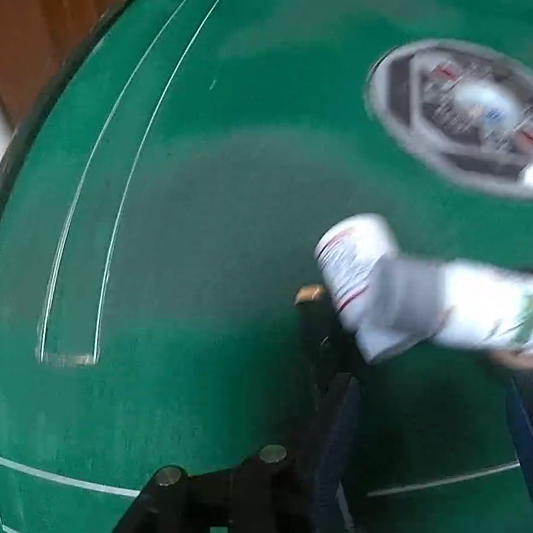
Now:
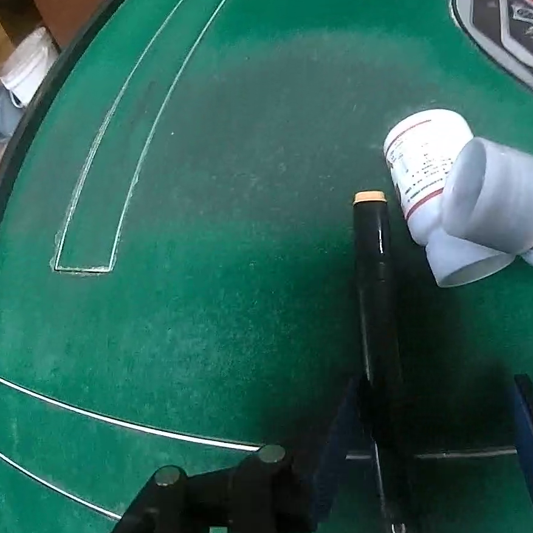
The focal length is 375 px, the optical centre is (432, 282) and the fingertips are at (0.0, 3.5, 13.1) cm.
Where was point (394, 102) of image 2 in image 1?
[324, 197]
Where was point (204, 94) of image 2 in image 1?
[157, 193]
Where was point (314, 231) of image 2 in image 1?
[268, 320]
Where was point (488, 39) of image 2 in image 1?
[402, 125]
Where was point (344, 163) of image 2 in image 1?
[288, 257]
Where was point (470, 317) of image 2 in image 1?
[398, 382]
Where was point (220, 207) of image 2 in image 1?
[186, 301]
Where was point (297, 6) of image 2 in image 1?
[233, 98]
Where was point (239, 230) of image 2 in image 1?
[205, 322]
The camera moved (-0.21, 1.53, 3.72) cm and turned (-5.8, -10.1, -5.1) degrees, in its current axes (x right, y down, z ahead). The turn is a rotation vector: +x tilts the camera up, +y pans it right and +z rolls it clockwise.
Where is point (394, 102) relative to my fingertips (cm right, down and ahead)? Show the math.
Match in image 1: (324, 197)
Lens distortion: too large to triangulate
Depth ≈ 16.5 cm
Right of the camera ≈ -1.8 cm
Down from the camera ≈ -8.7 cm
From the fingertips = (right, down, depth) - fingertips = (-1.8, -8.7, 16.5) - (0.0, 3.5, 13.1) = (-1.8, -12.2, 3.4) cm
Between the fingers? no
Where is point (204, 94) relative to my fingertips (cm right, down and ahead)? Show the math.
Match in image 1: (157, 193)
Lens distortion: too large to triangulate
Depth ≈ 15.1 cm
Right of the camera ≈ -11.9 cm
Down from the camera ≈ -9.8 cm
From the fingertips = (right, down, depth) - fingertips = (-11.9, -9.8, 15.1) - (0.0, 3.5, 13.1) = (-11.9, -13.3, 2.0) cm
Between the fingers? no
